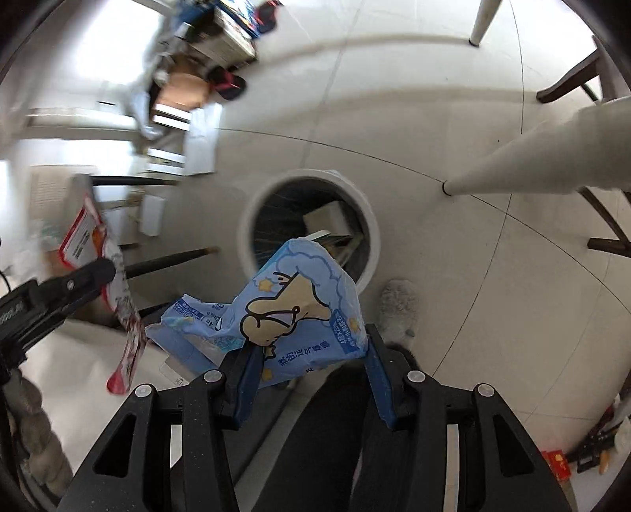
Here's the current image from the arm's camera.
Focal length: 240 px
**Which is nearer to us in this shot, pixel (491, 269) or the crumpled blue plastic wrapper seen at (292, 315)?**
the crumpled blue plastic wrapper seen at (292, 315)

**Find which of pixel (221, 208) and pixel (368, 141) lies farther from the camera.**
pixel (221, 208)

**Quick one: depth of pixel (436, 339)?**
60.4cm

**Please report the distance between the lens and pixel (423, 354).**
62.2cm

